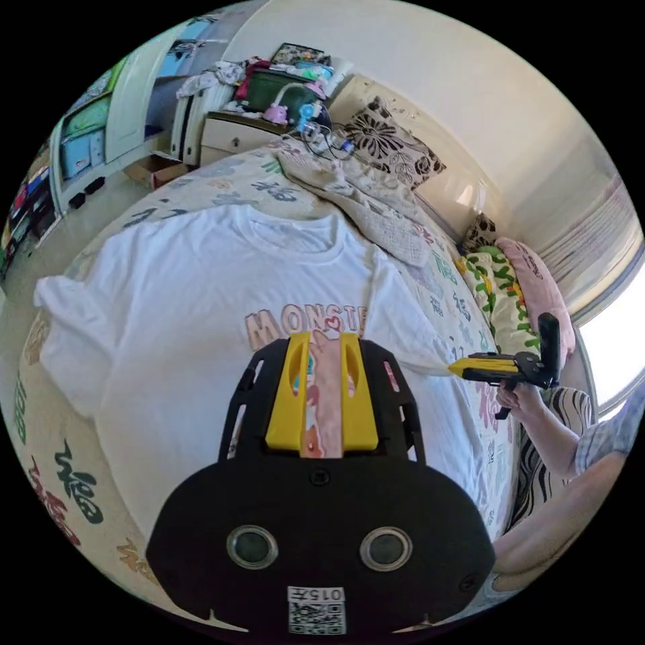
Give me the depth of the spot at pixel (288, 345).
0.105 meters

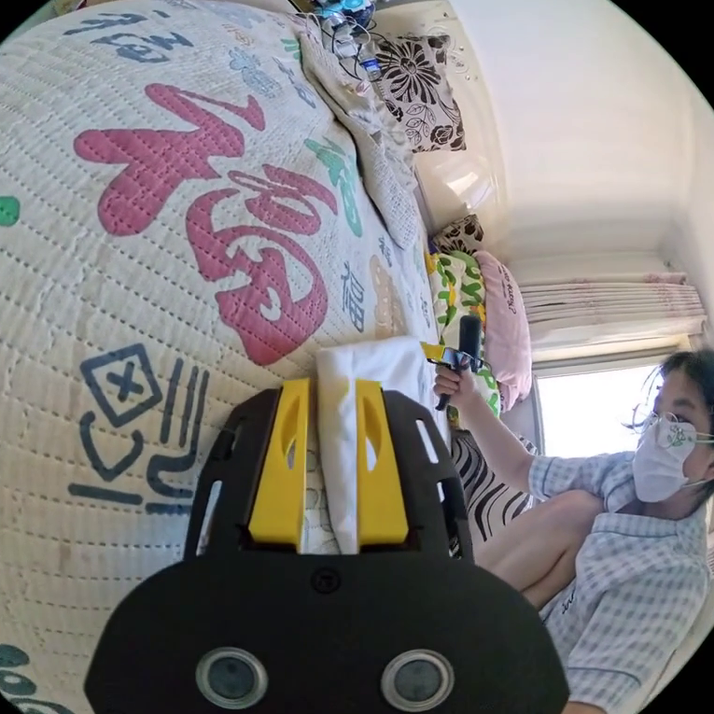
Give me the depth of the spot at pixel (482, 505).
0.973 meters

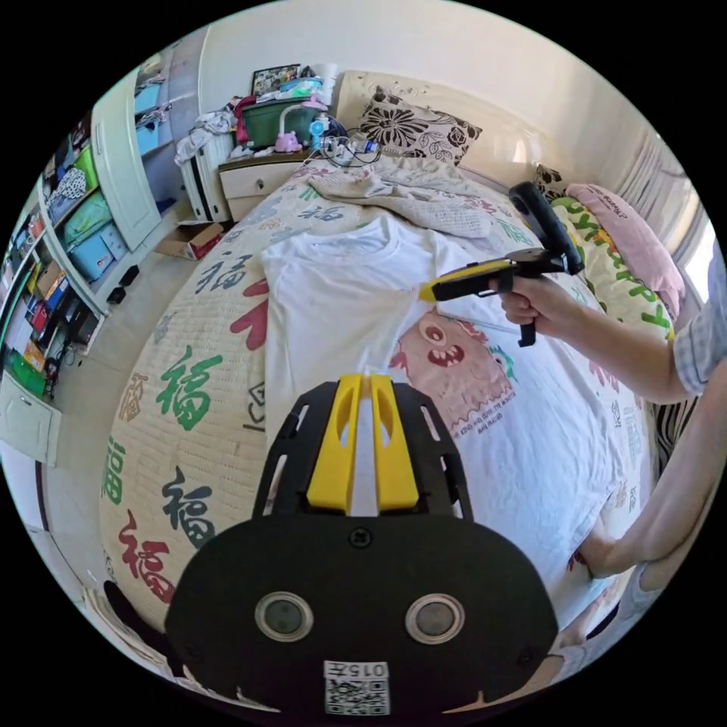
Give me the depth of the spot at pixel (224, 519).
0.158 meters

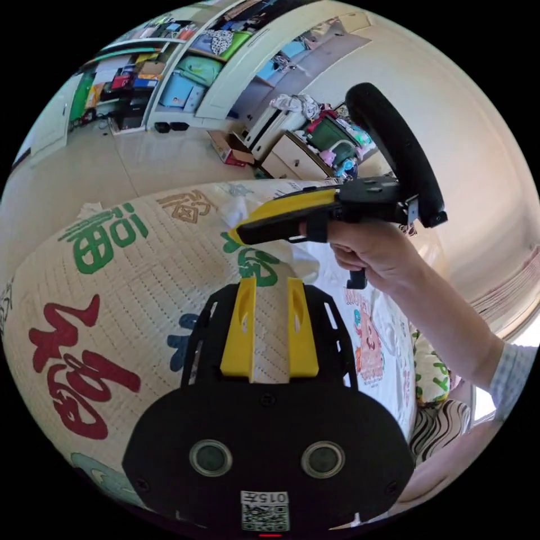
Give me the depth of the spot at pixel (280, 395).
0.046 meters

